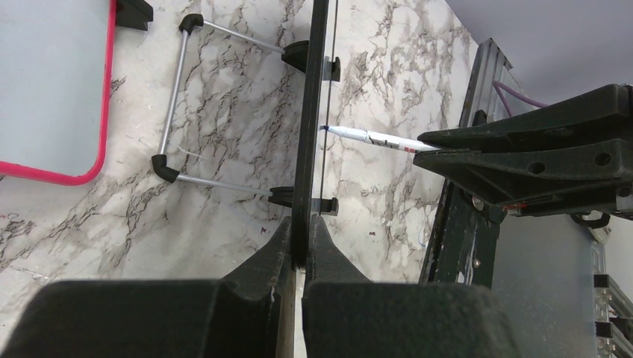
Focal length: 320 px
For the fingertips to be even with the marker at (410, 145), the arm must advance 10 cm.
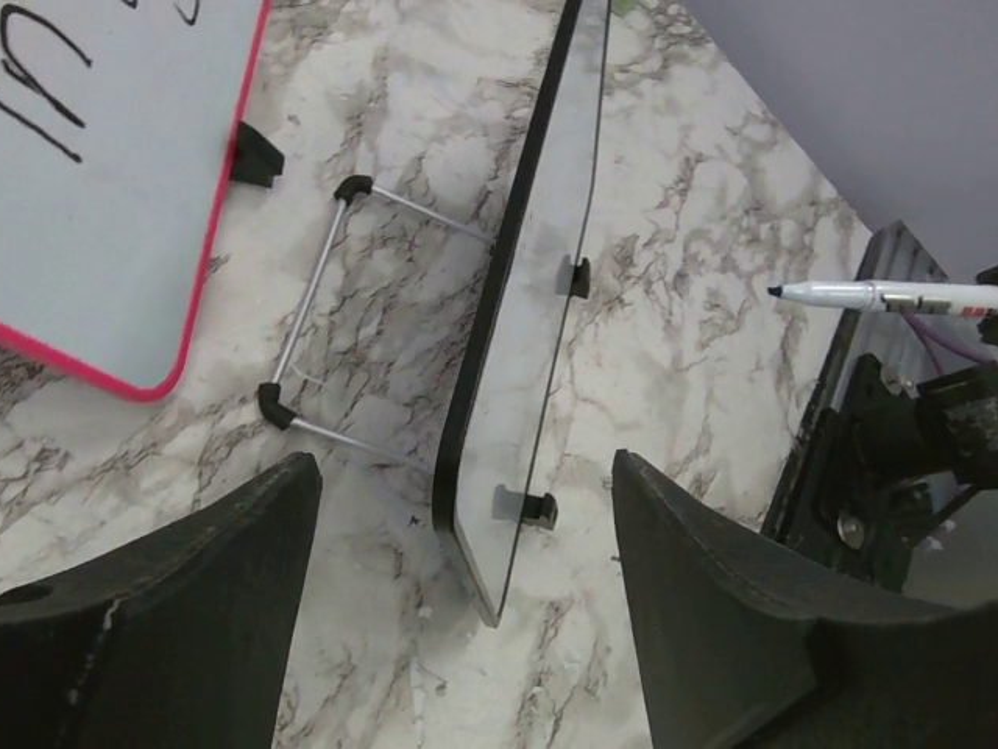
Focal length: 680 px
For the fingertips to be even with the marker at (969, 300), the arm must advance 7 cm.
